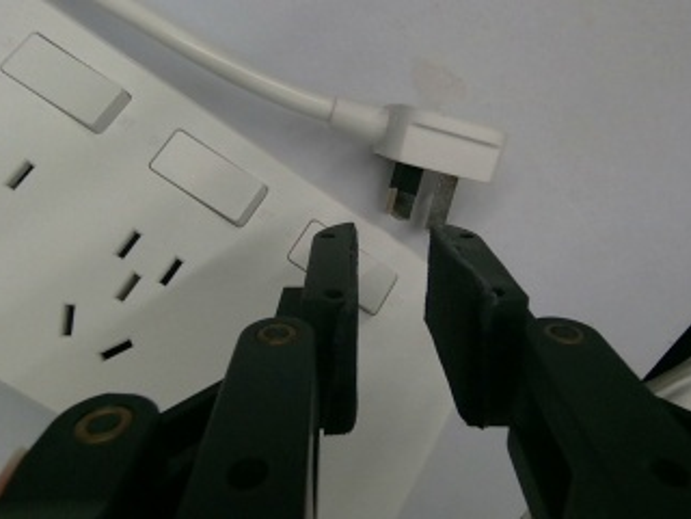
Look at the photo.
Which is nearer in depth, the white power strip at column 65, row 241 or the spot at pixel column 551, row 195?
The white power strip at column 65, row 241

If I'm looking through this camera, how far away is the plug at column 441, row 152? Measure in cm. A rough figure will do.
About 14 centimetres

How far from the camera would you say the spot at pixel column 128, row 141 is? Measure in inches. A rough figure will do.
About 5 inches

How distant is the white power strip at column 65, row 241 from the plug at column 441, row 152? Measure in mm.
About 103 millimetres

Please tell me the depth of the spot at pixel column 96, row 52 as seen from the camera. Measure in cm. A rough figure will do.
About 13 centimetres

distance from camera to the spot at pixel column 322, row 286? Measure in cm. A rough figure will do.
About 8 centimetres

